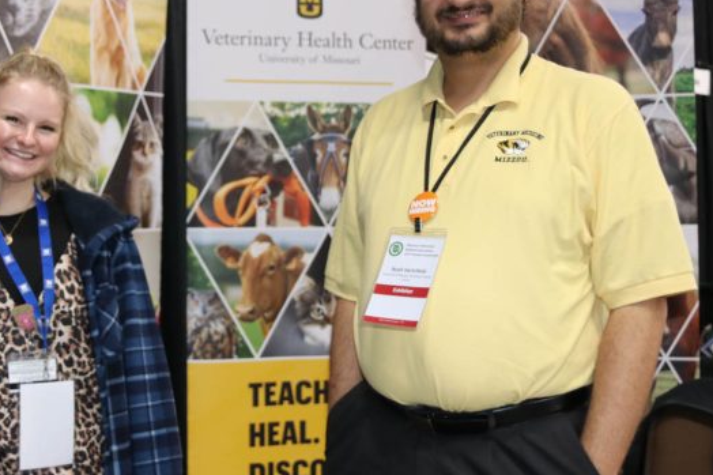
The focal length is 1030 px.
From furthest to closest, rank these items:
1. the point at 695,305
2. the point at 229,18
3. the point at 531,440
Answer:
the point at 695,305 > the point at 229,18 > the point at 531,440

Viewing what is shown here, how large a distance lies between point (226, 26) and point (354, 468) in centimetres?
187

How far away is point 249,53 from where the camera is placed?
127 inches

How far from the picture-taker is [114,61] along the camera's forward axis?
3016mm

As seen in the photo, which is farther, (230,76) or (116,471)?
(230,76)

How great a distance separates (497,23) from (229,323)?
5.78 feet

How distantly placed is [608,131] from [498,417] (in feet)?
1.52

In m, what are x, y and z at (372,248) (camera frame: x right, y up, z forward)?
(0.03, -0.02, 1.76)

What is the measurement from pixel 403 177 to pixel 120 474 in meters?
0.75

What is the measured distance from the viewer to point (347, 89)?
3.34m

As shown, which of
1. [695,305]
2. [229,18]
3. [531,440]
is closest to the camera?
[531,440]

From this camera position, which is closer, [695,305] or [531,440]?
[531,440]

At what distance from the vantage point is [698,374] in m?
4.00

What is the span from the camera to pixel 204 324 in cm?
317

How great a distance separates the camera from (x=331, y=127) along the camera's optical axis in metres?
3.33

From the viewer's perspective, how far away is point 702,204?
25.9 feet

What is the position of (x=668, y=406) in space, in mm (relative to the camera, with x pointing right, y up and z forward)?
(880, -475, 3058)

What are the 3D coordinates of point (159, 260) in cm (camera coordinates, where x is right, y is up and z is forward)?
(-64, -8, 331)

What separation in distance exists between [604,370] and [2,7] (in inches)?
74.8

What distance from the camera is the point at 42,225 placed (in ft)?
6.10

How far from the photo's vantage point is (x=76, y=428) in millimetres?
1859

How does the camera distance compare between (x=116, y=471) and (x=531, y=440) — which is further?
(x=116, y=471)

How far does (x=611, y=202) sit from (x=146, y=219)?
191cm
